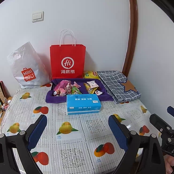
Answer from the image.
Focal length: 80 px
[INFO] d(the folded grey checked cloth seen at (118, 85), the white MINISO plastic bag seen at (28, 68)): 644 millimetres
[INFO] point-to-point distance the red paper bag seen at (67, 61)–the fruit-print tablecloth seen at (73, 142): 467 millimetres
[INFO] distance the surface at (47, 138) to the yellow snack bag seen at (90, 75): 534 millimetres
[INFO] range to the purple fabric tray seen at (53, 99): 399 millimetres
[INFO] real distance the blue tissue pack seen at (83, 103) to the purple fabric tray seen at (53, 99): 162 millimetres
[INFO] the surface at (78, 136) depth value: 273 millimetres
